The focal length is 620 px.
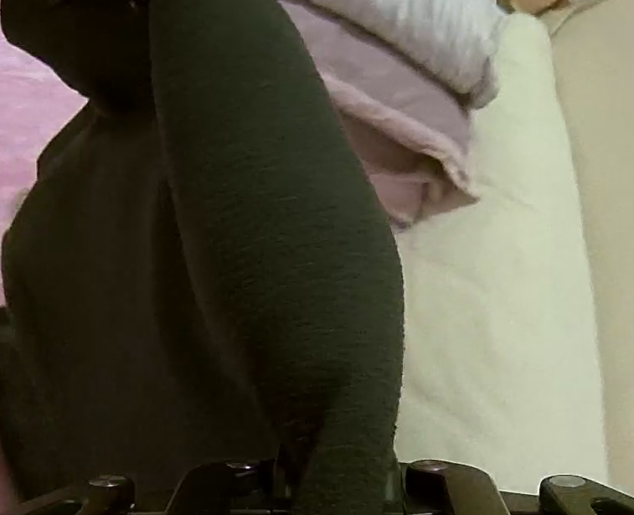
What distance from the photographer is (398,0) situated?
0.840m

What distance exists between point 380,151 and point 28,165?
0.511 metres

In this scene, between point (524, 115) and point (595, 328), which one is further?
point (524, 115)

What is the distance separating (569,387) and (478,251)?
0.234 m

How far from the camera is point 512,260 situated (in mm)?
795

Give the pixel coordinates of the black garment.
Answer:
(253, 176)

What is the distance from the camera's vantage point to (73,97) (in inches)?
28.71

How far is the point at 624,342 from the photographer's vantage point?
31.06 inches

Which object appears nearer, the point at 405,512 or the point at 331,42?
the point at 405,512

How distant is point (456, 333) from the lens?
73.5 centimetres

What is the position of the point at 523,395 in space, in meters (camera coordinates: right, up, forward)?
(0.226, -0.151, 0.648)

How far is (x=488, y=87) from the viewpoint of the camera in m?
0.904

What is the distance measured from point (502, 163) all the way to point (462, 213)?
0.118 meters

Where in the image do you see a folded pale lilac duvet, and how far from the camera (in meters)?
[385, 97], 0.865 meters

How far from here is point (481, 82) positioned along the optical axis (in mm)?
901

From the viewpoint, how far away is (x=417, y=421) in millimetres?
667

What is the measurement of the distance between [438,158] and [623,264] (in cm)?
32.8

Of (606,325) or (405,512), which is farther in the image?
(606,325)

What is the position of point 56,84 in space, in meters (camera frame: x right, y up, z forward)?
(-0.329, 0.219, 0.718)
